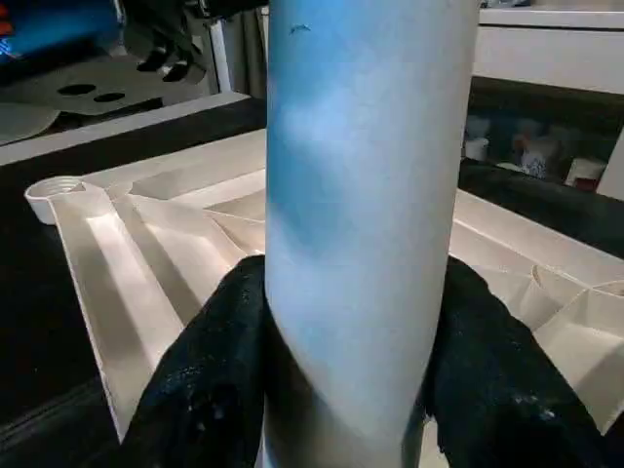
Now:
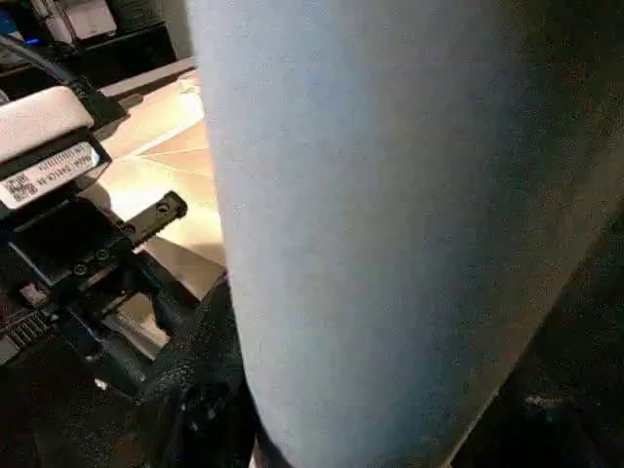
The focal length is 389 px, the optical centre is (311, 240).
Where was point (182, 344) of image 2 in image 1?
on the gripper
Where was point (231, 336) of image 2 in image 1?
on the gripper
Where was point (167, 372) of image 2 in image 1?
on the gripper
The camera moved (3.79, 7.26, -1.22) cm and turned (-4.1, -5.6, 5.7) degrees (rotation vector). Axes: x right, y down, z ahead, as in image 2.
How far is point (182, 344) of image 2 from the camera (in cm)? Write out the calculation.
In image 1: it moves with the camera, so can't triangulate
Depth ≈ 7.7 cm
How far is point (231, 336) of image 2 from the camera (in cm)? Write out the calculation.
In image 1: it moves with the camera, so can't triangulate
Depth ≈ 8.2 cm
